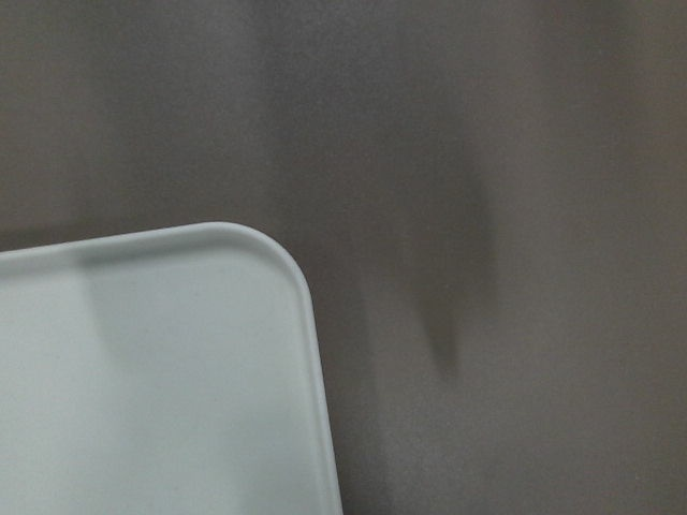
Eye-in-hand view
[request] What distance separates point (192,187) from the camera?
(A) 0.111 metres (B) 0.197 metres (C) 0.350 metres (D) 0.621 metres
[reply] (B) 0.197 metres
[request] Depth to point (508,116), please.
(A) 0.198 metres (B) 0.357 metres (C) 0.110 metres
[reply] (A) 0.198 metres
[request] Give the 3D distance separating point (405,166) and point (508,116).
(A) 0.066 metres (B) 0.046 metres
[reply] (B) 0.046 metres
